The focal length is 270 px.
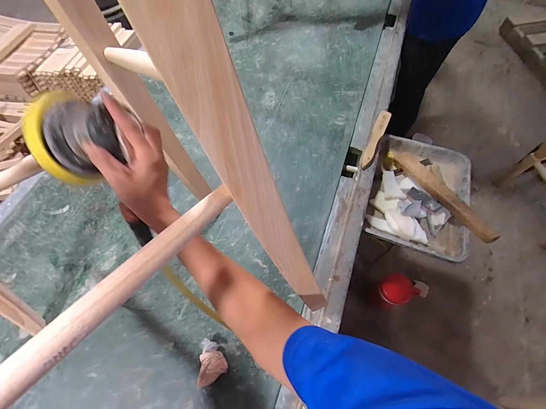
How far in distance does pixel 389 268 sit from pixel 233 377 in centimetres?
106.5

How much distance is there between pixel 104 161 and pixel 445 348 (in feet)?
4.666

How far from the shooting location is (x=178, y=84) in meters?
0.183

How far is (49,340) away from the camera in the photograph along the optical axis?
0.597ft

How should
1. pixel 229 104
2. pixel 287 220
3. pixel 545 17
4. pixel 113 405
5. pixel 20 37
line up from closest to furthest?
pixel 229 104 < pixel 287 220 < pixel 113 405 < pixel 20 37 < pixel 545 17

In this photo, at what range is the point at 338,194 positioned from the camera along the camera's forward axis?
2.360 feet

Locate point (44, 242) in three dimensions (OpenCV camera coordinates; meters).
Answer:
(-0.572, 0.096, 0.673)

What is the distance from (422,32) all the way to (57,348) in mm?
1317

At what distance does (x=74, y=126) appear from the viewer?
12.74 inches

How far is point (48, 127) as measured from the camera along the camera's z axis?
31.1 cm

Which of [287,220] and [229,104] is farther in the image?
[287,220]

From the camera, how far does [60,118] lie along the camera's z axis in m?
0.317

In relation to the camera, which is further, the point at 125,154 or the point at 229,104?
the point at 125,154

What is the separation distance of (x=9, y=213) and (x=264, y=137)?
27.80 inches

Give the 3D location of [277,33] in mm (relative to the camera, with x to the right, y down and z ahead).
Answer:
(18, -646, 1013)

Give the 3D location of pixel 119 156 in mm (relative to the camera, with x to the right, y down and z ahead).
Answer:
(-186, -58, 326)

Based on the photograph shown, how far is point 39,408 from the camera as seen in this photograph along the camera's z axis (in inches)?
20.27

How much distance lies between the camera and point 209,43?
17.6 cm

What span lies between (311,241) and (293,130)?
0.353m

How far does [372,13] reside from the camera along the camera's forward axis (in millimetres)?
1026

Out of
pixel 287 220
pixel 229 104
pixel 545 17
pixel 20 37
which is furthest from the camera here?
pixel 545 17

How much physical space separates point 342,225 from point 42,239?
75.8 centimetres

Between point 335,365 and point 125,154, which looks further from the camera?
point 125,154
